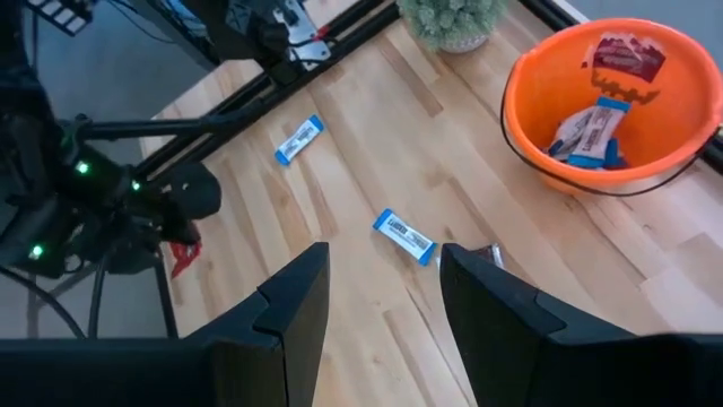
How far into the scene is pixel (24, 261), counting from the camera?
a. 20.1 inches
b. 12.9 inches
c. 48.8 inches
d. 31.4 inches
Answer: b.
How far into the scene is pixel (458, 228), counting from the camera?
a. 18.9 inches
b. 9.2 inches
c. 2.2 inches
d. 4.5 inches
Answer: a.
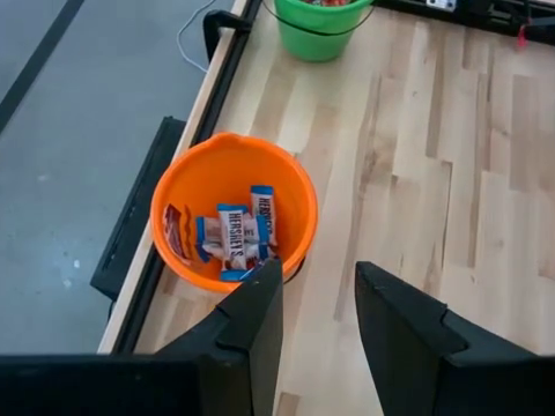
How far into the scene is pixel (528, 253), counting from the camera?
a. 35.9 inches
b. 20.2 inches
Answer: b.
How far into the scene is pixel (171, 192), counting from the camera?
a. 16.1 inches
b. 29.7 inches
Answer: a.
